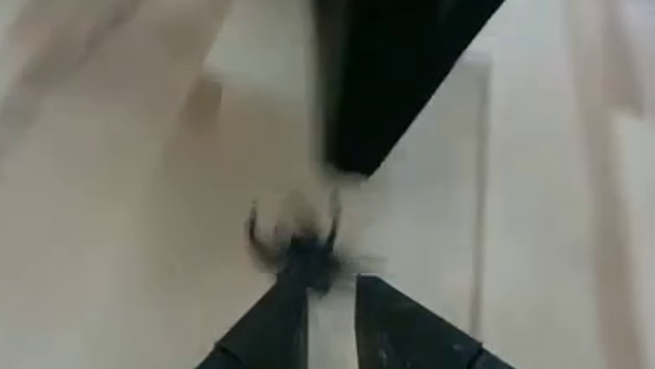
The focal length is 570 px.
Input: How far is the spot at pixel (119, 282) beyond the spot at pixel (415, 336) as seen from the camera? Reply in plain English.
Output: By about 4.1 cm.
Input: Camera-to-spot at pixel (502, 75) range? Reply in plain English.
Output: Roughly 19.5 cm from the viewpoint.
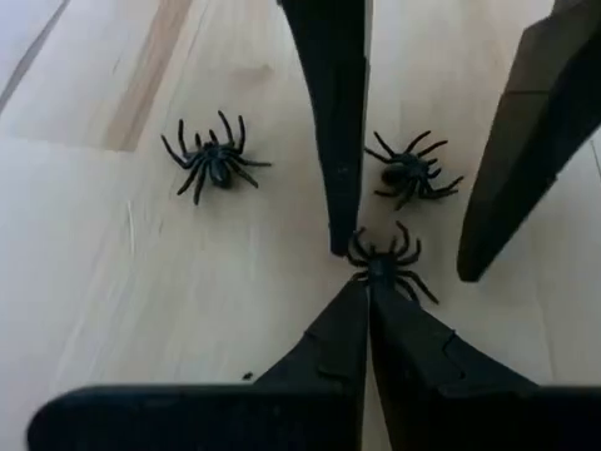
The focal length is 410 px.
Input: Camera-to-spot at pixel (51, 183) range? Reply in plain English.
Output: Roughly 12.5 cm from the viewpoint.
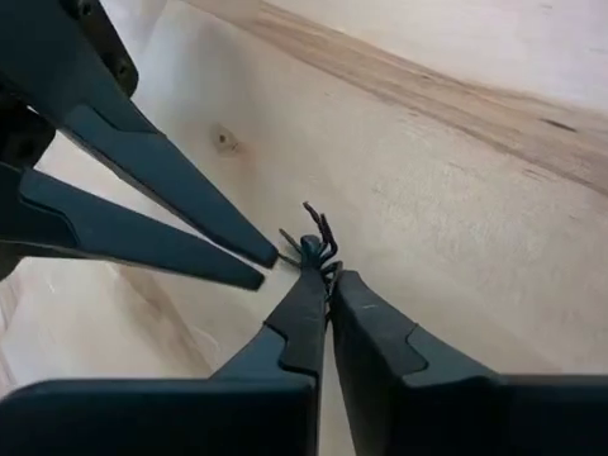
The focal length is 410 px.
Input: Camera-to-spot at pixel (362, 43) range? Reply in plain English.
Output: Roughly 12.0 cm from the viewpoint.
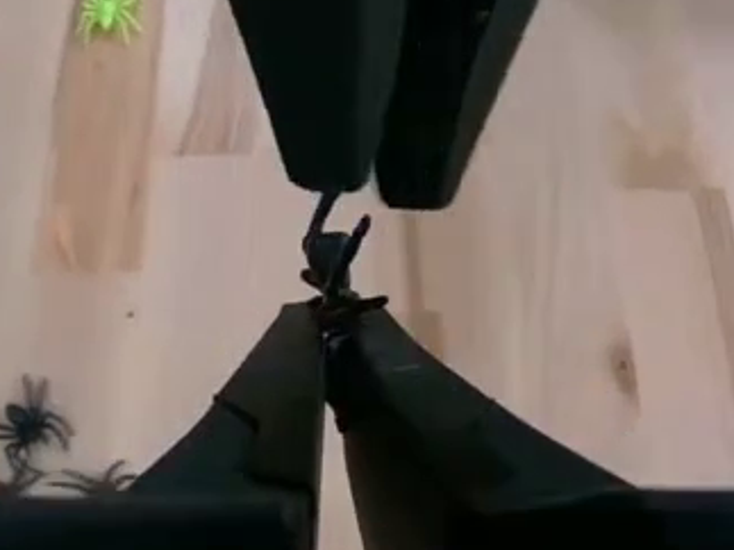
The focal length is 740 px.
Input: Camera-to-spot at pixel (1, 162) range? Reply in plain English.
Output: Roughly 28.2 cm from the viewpoint.
